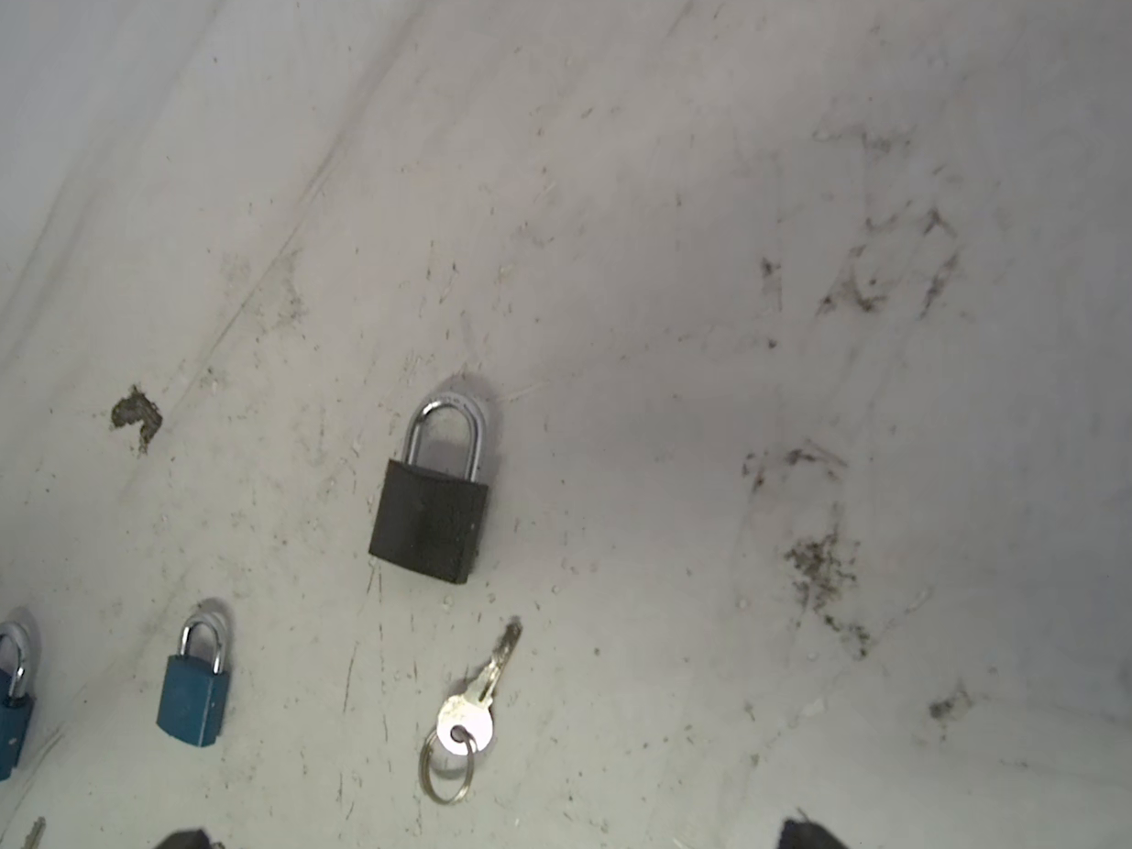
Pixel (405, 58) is 0.00 m above the table.
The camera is 0.17 m above the table.
